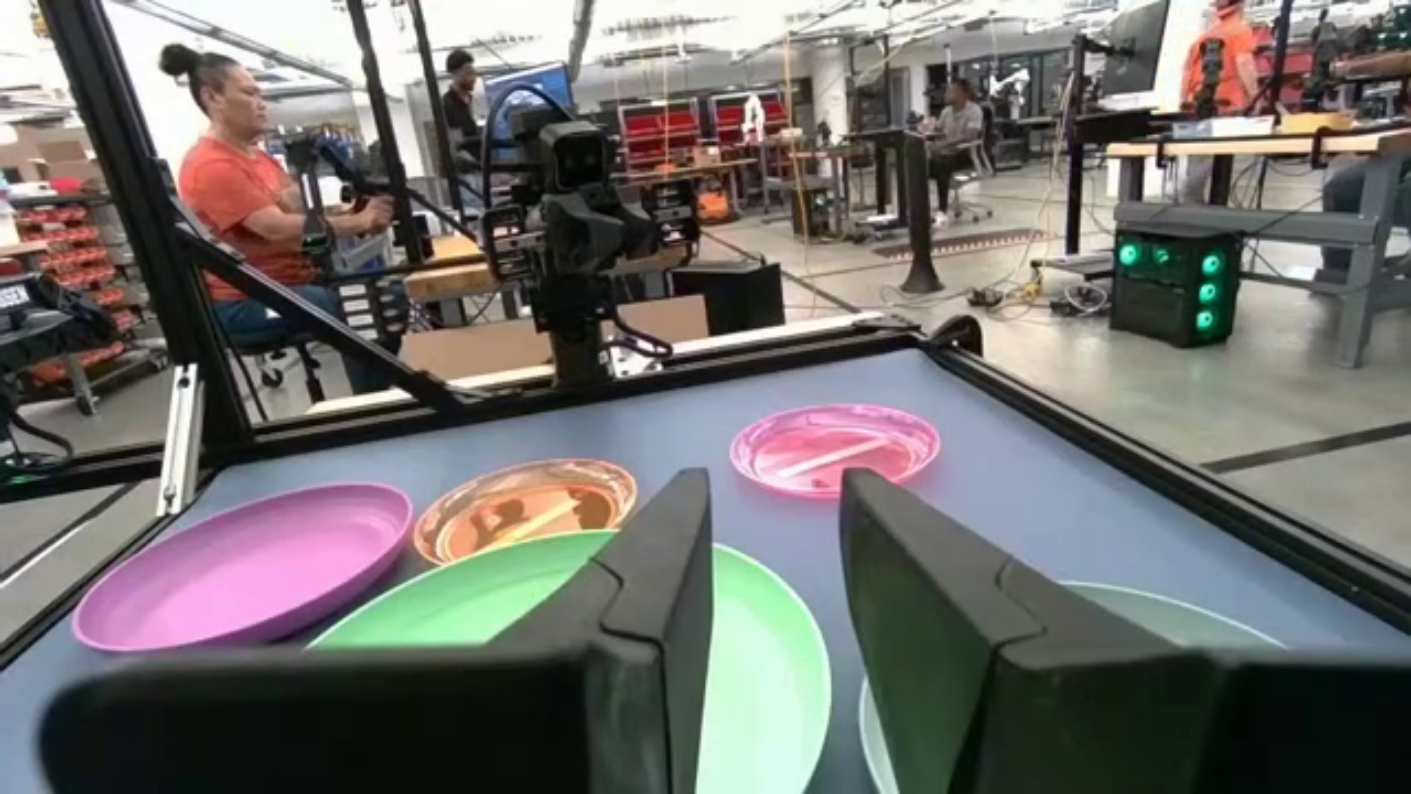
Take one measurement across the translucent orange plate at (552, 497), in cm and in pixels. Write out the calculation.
Actual size ≈ 15.7 cm
Edge pixels: (416, 528), (634, 482)
Size in pixels = √((634 − 416)² + (528 − 482)²) = 223 px
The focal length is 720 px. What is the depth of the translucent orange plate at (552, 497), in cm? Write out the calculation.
Distance = focal length × actual size ÷ size in pixels = 720 × 15.7 ÷ 223 = 50.7 cm
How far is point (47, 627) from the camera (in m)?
0.47
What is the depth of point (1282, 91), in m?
2.80
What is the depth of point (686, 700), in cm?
7.7
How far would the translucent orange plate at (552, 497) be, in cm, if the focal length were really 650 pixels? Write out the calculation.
Distance = focal length × actual size ÷ size in pixels = 650 × 15.7 ÷ 223 = 45.8 cm
